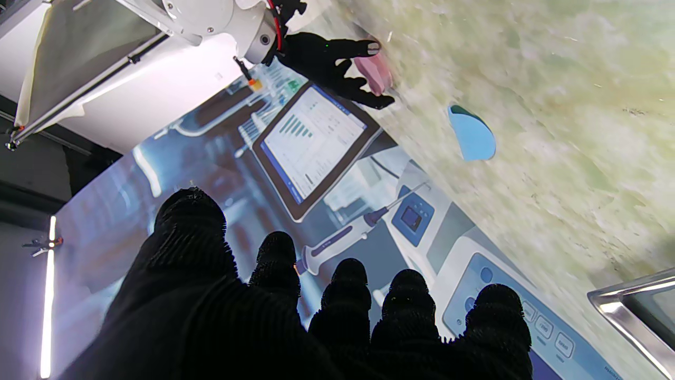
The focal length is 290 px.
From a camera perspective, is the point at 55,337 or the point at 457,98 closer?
the point at 457,98

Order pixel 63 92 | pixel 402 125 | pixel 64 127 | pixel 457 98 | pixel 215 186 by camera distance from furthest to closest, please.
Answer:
pixel 64 127
pixel 63 92
pixel 215 186
pixel 402 125
pixel 457 98

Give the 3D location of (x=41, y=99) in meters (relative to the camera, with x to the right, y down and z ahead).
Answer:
(-1.311, -0.400, 1.267)

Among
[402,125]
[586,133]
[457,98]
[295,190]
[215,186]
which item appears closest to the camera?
[586,133]

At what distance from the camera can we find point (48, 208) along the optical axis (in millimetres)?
2715

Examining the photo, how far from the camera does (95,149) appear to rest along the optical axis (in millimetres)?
3494

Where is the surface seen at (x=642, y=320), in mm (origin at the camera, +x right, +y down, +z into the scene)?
(306, 131, 279)

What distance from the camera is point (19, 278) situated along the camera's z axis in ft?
7.213

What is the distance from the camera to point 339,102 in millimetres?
979

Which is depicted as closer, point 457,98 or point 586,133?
point 586,133

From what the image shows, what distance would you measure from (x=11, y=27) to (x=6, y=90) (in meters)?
0.580

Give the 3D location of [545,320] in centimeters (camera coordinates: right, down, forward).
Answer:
(40.5, 25.1, 54.8)

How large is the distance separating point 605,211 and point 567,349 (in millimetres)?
450

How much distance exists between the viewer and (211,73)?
2813 mm

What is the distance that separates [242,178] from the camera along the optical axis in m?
0.984

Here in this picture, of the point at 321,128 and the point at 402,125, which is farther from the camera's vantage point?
the point at 321,128

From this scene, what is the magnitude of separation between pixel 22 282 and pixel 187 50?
238.5cm

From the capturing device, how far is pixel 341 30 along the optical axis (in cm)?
49.8

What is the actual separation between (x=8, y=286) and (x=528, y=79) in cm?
328.7

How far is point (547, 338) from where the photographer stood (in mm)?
533

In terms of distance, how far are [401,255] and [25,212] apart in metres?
3.344

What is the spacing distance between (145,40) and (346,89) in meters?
1.343

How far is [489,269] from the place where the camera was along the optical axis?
0.615m
